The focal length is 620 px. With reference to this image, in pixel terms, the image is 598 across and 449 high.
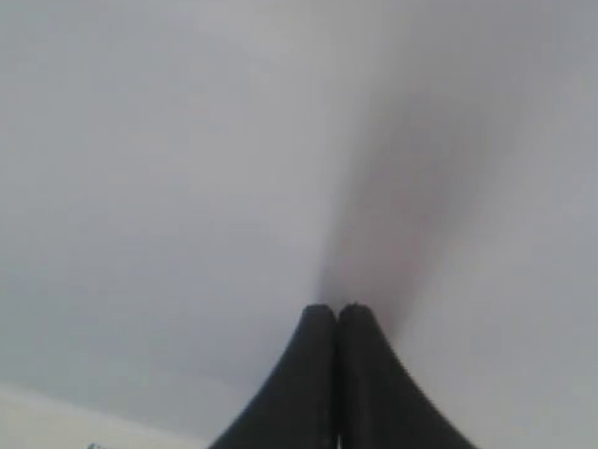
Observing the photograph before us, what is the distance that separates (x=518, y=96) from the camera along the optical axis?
127mm

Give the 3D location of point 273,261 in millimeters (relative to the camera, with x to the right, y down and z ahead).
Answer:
(-5, 8, 130)

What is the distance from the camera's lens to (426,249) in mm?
130

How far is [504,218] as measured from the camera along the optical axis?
129mm

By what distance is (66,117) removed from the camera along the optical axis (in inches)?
5.07

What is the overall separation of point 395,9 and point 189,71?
0.147ft

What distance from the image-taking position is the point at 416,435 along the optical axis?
75 mm

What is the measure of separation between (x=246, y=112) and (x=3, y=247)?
5.6cm

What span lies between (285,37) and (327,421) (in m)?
0.08

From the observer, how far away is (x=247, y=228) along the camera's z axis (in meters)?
0.13

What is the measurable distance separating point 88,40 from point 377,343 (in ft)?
0.27

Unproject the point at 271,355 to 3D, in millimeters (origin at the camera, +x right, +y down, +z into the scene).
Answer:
(-6, 27, 132)

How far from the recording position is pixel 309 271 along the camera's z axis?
0.13 m

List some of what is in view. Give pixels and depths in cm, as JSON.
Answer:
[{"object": "paper", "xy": [180, 164], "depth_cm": 12.9}]

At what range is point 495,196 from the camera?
0.13 m
